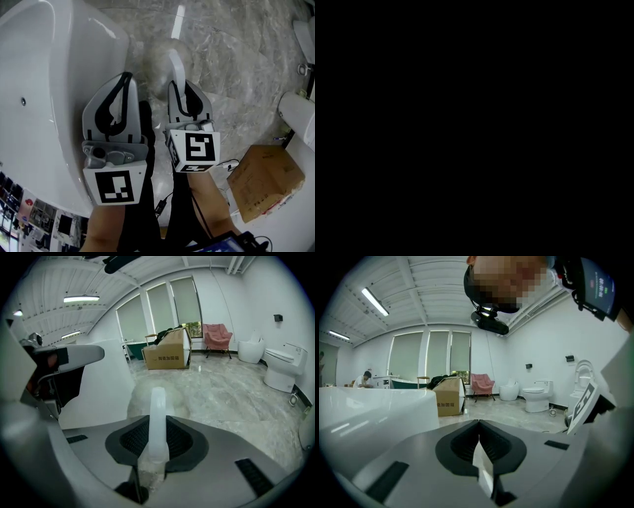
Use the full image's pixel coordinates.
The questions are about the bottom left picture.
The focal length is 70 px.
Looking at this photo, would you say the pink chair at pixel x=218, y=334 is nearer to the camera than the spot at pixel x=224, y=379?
no
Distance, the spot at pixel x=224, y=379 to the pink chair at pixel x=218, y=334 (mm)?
~1607 millimeters
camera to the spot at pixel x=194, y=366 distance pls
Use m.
I'd say 1.251 meters.
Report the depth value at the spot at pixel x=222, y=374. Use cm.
I'd estimate 87.6 centimeters.
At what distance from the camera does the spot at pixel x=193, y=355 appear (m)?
That's 1.899 meters.
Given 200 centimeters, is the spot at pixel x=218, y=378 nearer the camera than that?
yes
